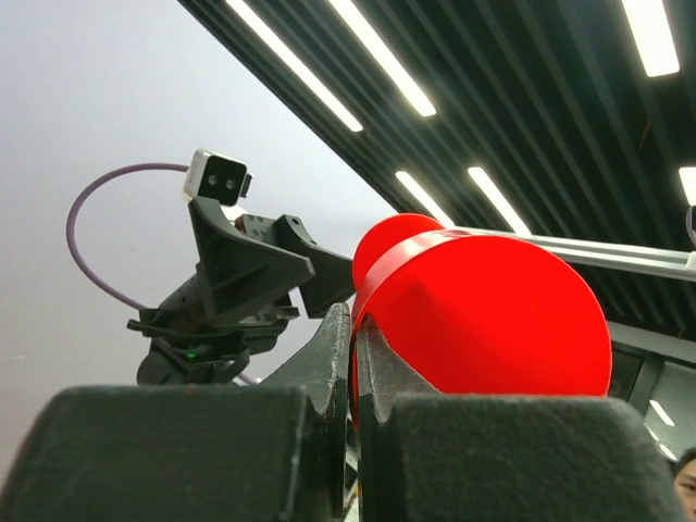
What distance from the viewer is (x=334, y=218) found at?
94.2 centimetres

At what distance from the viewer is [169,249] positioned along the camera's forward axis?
2.439 ft

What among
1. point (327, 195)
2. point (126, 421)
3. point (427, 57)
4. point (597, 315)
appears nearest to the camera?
point (126, 421)

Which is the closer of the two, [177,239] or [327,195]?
[177,239]

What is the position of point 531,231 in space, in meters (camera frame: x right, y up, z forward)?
(1.342, 0.257, 3.217)

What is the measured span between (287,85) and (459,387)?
3.430m

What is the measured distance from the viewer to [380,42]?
7.363ft

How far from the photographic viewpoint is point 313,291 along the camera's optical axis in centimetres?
35.7

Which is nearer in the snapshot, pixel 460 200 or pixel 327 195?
pixel 327 195

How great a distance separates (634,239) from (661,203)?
17.62 inches

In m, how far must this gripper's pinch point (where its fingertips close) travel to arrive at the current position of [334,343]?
0.042

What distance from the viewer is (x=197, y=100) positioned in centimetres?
73.3

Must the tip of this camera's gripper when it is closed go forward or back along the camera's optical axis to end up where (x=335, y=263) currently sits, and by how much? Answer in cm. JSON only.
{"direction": "forward", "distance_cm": 19.4}

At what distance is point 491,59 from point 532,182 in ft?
3.016

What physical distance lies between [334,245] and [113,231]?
1.438 ft

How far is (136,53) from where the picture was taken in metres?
0.668

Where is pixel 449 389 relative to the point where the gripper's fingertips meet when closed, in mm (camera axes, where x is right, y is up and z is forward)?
(37, -29, 13)

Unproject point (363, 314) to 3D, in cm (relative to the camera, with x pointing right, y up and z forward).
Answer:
(0.3, -1.5, 12.5)

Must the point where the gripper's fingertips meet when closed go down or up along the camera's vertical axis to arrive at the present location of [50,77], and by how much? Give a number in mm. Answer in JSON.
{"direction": "up", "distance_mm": 290}

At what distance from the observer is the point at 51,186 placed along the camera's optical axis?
2.061 ft

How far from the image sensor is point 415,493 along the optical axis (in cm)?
3.1

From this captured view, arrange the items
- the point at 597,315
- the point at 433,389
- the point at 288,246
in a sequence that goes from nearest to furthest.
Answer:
the point at 433,389, the point at 597,315, the point at 288,246

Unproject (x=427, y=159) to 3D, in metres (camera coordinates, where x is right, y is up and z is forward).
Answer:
(0.541, 0.780, 3.137)

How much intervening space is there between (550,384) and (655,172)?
258.8 cm

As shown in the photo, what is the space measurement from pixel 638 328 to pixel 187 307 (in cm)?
427.6

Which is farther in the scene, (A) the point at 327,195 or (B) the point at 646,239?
(B) the point at 646,239

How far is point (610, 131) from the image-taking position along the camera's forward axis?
83.06 inches
